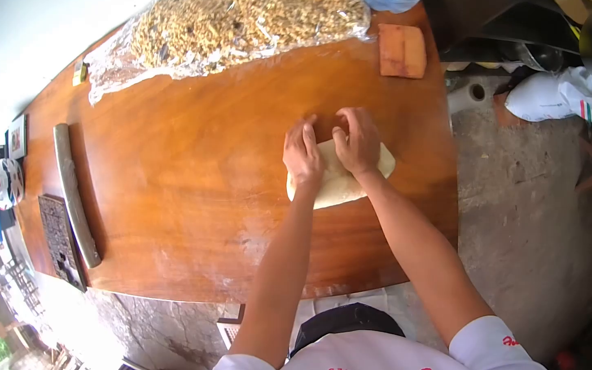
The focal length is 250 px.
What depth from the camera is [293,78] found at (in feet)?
1.736

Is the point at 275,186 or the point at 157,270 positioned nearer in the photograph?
the point at 275,186

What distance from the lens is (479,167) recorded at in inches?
46.19

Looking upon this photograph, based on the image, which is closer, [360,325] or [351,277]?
[360,325]

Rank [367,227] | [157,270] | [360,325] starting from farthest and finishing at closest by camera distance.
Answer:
[157,270]
[367,227]
[360,325]

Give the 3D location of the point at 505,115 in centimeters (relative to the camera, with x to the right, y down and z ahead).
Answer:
(130.0, -42.2, 111.6)

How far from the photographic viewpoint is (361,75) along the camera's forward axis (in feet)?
1.694

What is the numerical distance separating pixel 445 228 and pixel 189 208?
65.5 cm

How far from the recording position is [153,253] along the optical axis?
0.654m

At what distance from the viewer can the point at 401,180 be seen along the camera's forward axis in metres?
0.541

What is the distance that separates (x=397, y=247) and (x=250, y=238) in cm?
36.3

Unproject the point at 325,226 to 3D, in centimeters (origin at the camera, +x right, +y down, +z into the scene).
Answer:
(6.8, 9.7, 58.1)

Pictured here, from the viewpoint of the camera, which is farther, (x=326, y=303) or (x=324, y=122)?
(x=326, y=303)

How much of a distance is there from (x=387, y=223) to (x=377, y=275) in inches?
10.34

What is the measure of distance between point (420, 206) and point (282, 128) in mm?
372

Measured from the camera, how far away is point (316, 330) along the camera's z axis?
0.508 m

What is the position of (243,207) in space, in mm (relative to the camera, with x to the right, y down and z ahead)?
(-127, 55, 593)

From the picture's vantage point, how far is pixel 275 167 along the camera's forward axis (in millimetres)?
568

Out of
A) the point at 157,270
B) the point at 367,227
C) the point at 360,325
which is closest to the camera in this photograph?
the point at 360,325

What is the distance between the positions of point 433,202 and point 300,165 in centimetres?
33.7

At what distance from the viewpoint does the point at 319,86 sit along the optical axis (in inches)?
20.90

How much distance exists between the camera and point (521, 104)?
0.960 metres

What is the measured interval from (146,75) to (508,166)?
187.8 cm
